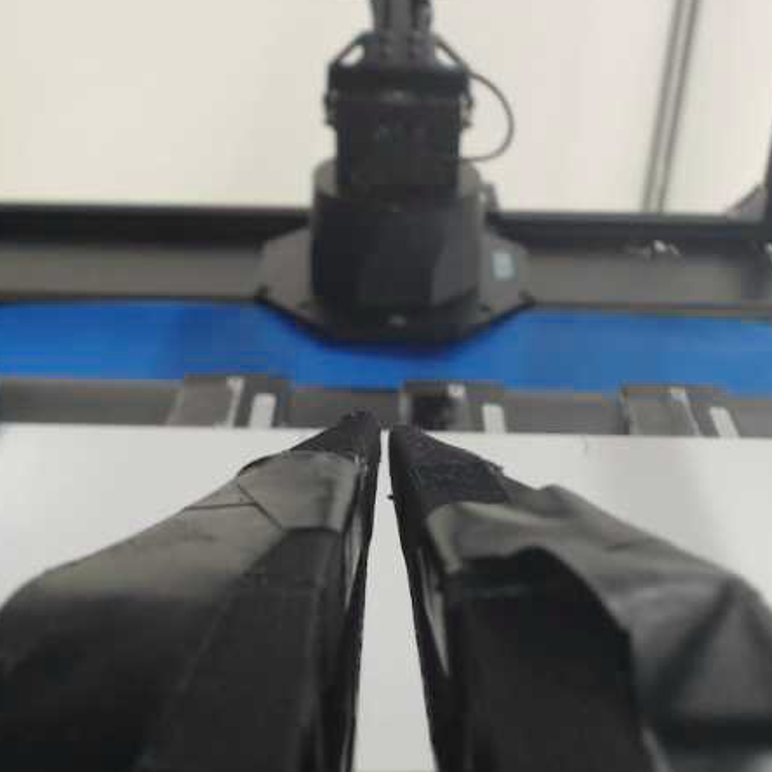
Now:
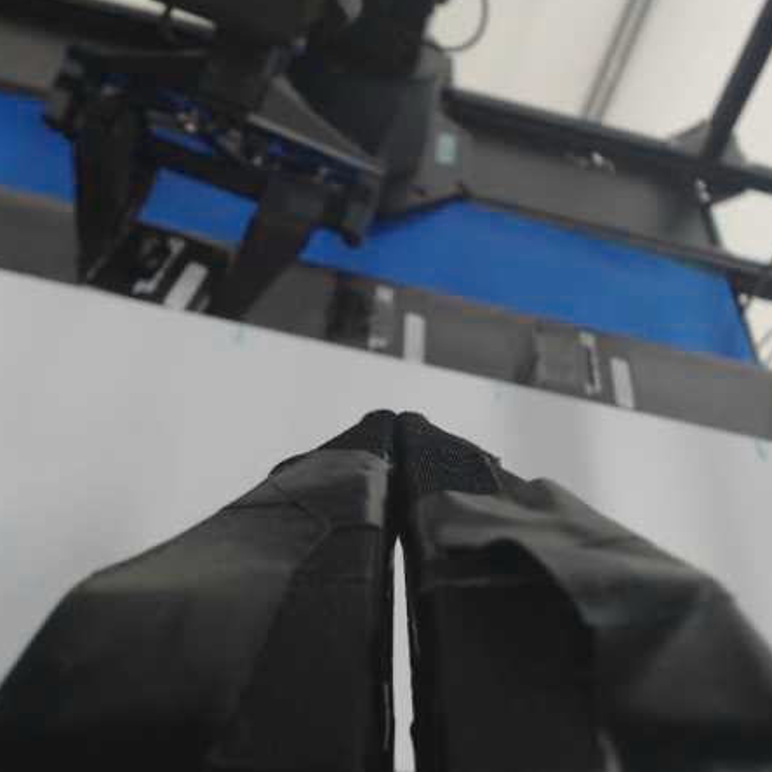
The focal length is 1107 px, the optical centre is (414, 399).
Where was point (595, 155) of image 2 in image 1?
[656, 243]
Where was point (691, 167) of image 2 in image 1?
[755, 233]
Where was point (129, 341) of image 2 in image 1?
[189, 465]
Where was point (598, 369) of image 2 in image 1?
[695, 417]
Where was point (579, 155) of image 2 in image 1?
[641, 247]
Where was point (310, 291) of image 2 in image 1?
[387, 414]
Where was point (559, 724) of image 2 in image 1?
on the gripper
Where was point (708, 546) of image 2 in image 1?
out of view
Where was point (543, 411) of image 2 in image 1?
[638, 455]
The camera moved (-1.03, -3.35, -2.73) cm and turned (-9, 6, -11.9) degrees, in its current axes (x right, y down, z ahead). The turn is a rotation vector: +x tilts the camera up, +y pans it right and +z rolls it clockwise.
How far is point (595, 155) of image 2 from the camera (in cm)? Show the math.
In image 1: (656, 243)
Lens distortion: small
Corrected for the turn = (656, 243) rotated by (9, -6, 11.9) degrees = (588, 109)
Disparity in y = 109 − 155 = -46 px
Pixels from centre = 109 − 399 = -290 px
Depth = (focal length × move down − pixels from centre × move ahead) / disparity = (1107 × (-3.35) − (-290) × (-2.73)) / (-46) = (-3708.45 − 791.7) / (-46) = -4500.15 / (-46) = 97.8 cm
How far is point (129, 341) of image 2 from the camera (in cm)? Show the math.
In image 1: (189, 465)
Lens distortion: small
Corrected for the turn = (189, 465) rotated by (9, -6, 11.9) degrees = (73, 229)
Disparity in y = 229 − 341 = -112 px
Pixels from centre = 229 − 399 = -170 px
Depth = (focal length × move down − pixels from centre × move ahead) / disparity = (1107 × (-3.35) − (-170) × (-2.73)) / (-112) = (-3708.45 − 464.1) / (-112) = -4172.55 / (-112) = 37.3 cm
